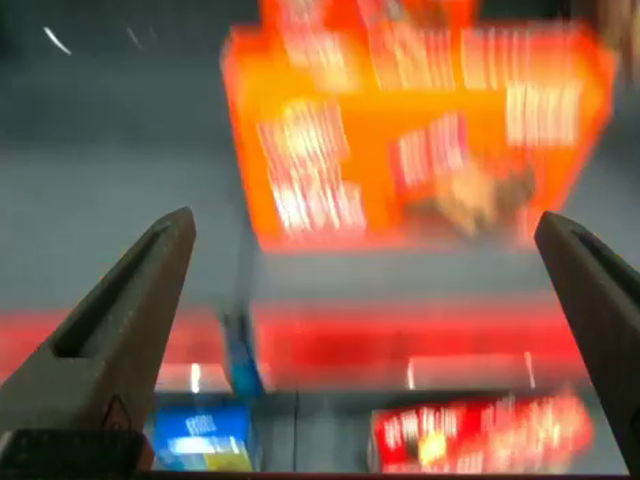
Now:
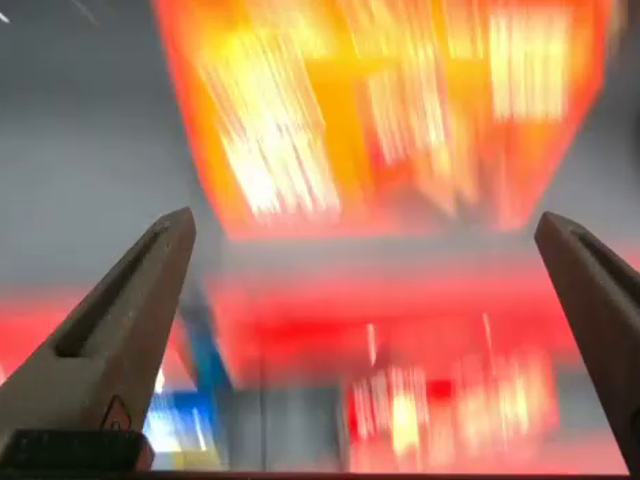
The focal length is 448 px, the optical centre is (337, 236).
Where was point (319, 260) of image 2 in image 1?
[345, 276]
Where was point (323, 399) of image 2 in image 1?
[354, 416]
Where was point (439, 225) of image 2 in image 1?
[458, 247]
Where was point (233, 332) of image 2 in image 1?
[266, 339]
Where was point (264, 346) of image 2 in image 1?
[294, 352]
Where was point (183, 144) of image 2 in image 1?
[229, 170]
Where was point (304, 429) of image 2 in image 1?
[335, 445]
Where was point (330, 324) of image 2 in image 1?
[354, 335]
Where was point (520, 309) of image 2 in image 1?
[536, 329]
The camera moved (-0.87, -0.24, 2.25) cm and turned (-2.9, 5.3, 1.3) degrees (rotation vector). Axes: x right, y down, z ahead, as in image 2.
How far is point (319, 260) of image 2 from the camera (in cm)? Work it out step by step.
Match in image 1: (345, 276)
Lens distortion: small
Corrected for the turn = (345, 276) rotated by (2.9, -5.3, -1.3) degrees = (304, 254)
Parallax in x = 304 - 319 = -15 px
Pixels from centre = 304 - 337 = -33 px
Depth = (focal length * move right - pixels from centre * move ahead) / parallax = (448 * (-0.87) - (-33) * 2.25) / (-15) = (-389.76 - (-74.25)) / (-15) = -315.51 / (-15) = 21.0 cm
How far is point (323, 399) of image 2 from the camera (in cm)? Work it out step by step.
Match in image 1: (354, 416)
Lens distortion: small
Corrected for the turn = (354, 416) rotated by (2.9, -5.3, -1.3) degrees = (316, 390)
Parallax in y = 390 - 399 = -9 px, too small to triangulate
Depth by eye ≈ 55.5 cm
